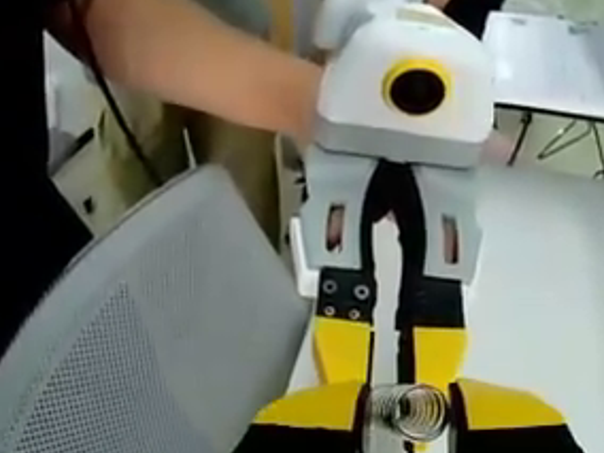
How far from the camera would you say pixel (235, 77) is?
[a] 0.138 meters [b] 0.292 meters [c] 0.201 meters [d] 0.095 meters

b

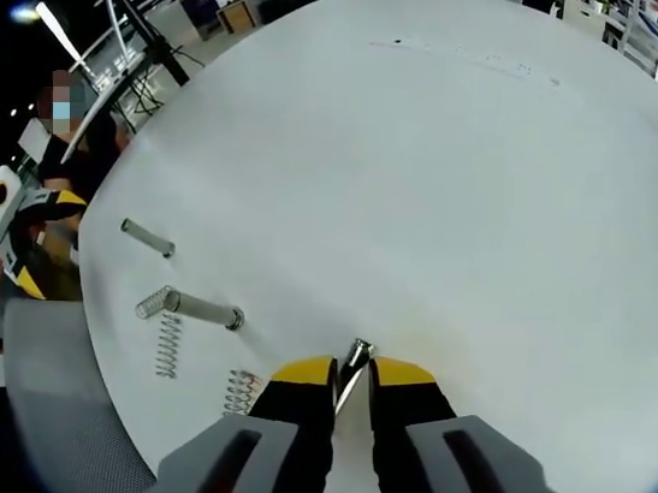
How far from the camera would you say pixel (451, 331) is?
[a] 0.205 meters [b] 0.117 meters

b

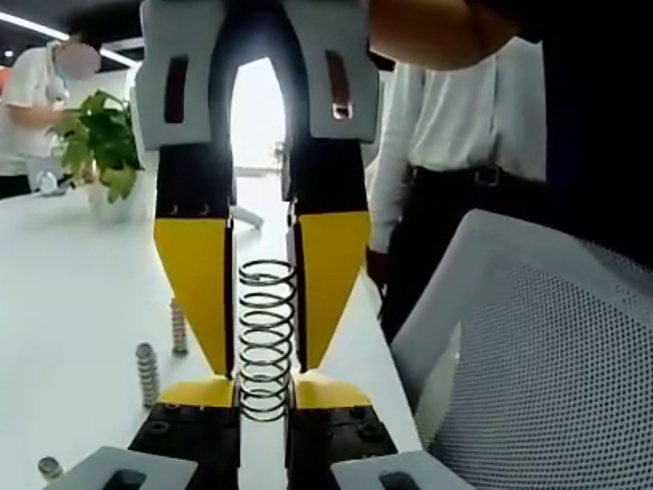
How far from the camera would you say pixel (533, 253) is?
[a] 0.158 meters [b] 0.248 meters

b

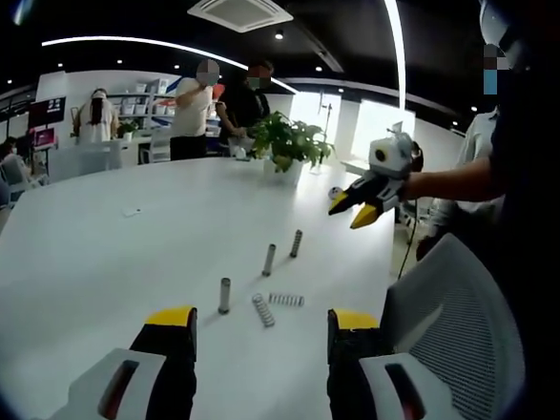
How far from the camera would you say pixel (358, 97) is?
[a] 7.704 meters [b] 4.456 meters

b

